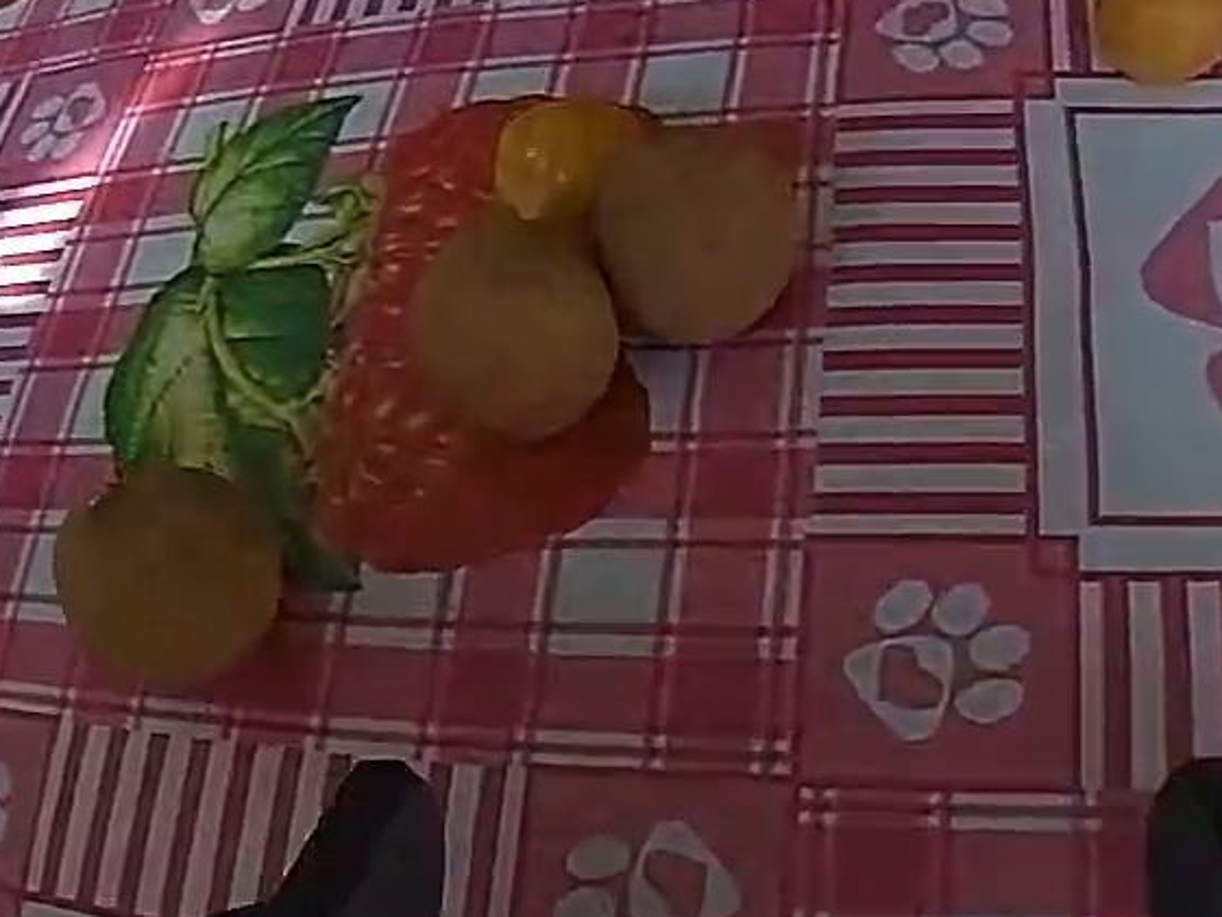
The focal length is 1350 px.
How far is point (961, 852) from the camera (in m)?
0.13
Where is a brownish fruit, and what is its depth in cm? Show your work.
Position in the image: (515, 321)
Opposite edges: (418, 280), (611, 377)
Apparent size = √((611 - 418)² + (377 - 280)²) = 216 px
Actual size ≈ 2.5 cm
Distance from the camera = focal length × actual size / apparent size = 1350 × 2.5 / 216 = 15.6 cm
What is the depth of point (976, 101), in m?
0.18
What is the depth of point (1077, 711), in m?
0.14
